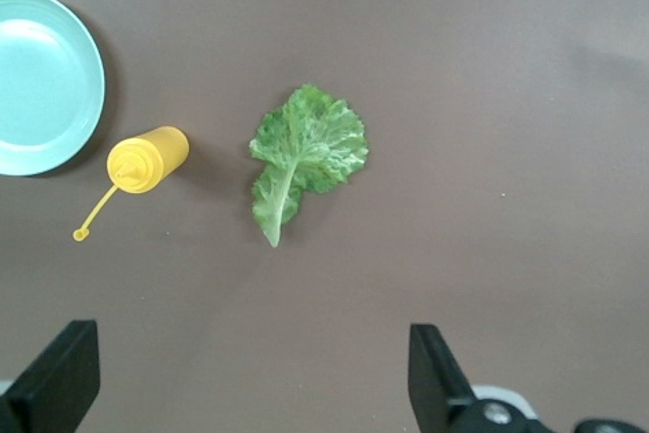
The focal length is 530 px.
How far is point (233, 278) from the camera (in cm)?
60.8
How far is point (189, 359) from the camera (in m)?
0.619
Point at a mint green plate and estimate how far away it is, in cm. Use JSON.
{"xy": [13, 80], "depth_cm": 57.6}
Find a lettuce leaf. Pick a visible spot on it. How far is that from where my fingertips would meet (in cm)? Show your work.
Where the fingertips would meet: at (258, 336), depth ~ 16.4 cm
Lettuce leaf: at (304, 155), depth ~ 56.9 cm
Ahead = object depth - fingertip depth = 56.9 - 16.4 = 40.5 cm
Right of the fingertips ~ 2.2 cm
Down from the fingertips ~ -4.7 cm
Distance = sqrt(ahead**2 + right**2 + down**2) = sqrt(40.5**2 + 2.2**2 + (-4.7)**2) = 40.8 cm
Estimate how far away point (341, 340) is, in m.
0.616
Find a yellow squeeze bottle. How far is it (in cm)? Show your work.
Pixel: (147, 158)
Edge pixels: (108, 157), (135, 193)
Span in the image = sqrt((135 - 108)**2 + (193 - 157)**2) = 45 px
Physical span ~ 3.8 cm
Distance from the camera = focal length * physical span / span in the image = 530 * 3.8 / 45 = 44.8 cm
